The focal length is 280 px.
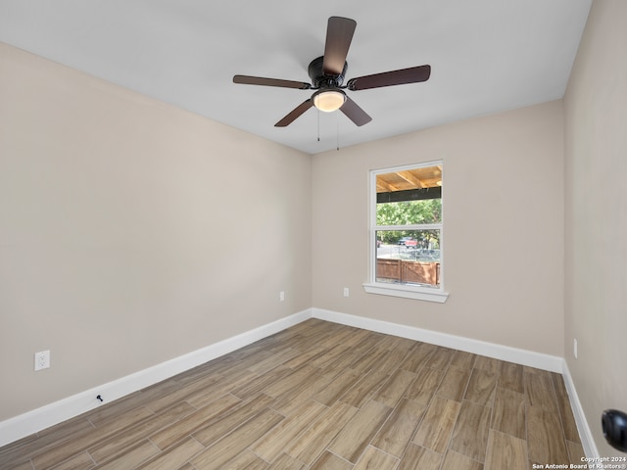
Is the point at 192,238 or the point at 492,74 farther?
the point at 192,238

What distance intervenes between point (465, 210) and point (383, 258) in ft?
3.98

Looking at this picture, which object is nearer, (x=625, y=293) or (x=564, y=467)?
(x=625, y=293)

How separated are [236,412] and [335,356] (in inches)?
48.4

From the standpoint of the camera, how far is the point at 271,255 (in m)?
3.80

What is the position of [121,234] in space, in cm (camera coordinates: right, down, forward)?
(-160, 0, 238)

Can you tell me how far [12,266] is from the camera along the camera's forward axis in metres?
1.87

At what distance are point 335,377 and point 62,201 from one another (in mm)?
2629

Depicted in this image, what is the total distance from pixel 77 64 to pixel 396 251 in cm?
363

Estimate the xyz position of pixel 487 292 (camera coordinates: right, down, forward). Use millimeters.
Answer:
(1851, 610, 3029)

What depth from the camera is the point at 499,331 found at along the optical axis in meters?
2.96

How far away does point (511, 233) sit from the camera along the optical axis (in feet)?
9.48

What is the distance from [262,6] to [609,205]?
2.05 m

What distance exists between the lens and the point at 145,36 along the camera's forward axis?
1822 mm

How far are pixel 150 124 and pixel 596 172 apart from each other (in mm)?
3267

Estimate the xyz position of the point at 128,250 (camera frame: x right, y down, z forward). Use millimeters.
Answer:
(-1573, 129, 2424)

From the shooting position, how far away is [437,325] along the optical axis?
11.0 ft

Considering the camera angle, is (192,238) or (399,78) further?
(192,238)

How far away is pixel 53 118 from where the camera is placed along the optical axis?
2.04m

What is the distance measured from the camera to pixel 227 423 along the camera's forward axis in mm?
2014

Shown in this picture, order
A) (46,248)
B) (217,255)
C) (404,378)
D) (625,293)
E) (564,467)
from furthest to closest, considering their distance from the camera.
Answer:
(217,255), (404,378), (46,248), (564,467), (625,293)

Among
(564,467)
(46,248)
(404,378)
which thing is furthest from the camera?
(404,378)

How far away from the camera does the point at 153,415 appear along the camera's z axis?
2107 mm
